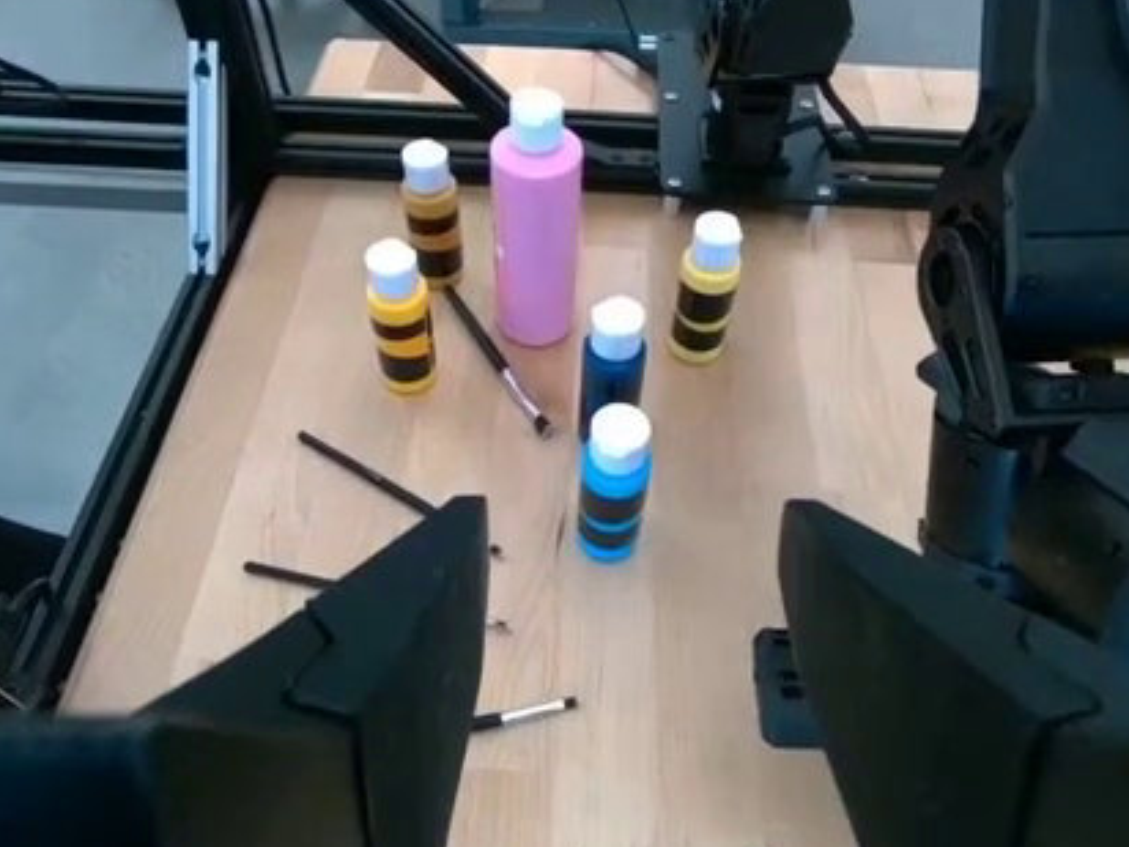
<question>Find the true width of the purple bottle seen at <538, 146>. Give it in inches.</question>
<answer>1.8in.</answer>
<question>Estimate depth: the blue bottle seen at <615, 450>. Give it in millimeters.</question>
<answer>403mm.</answer>
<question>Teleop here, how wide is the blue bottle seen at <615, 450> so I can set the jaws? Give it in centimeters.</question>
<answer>3.1cm.</answer>
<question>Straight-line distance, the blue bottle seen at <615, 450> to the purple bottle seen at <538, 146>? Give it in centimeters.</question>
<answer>16.7cm.</answer>
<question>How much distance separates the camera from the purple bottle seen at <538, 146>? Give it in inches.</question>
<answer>18.1in.</answer>
